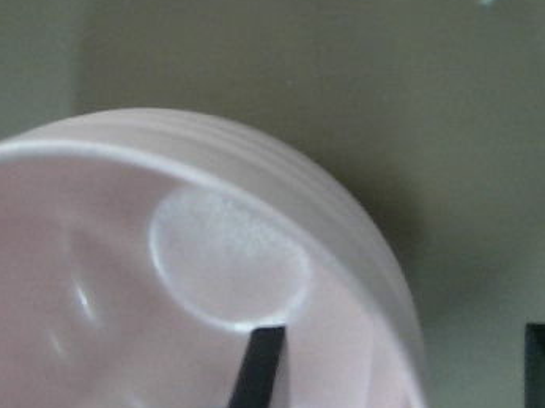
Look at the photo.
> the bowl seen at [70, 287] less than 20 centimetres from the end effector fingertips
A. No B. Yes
B
